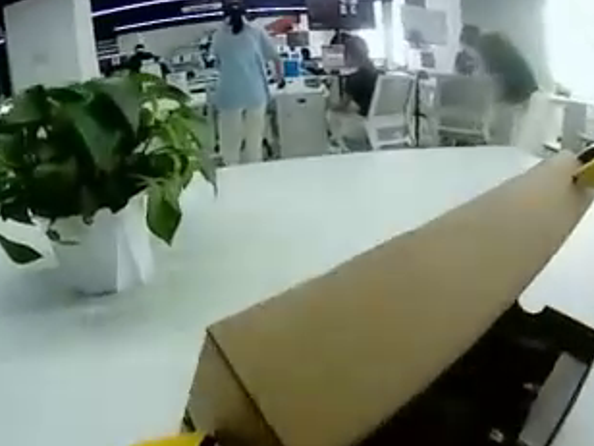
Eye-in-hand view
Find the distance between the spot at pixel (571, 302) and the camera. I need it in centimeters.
43.9
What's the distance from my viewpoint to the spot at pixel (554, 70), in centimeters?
404.5
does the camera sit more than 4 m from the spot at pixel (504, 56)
No.
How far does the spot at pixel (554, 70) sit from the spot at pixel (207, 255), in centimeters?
518.5
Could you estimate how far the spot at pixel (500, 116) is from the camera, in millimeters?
2956
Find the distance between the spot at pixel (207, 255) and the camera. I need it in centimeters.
60.9
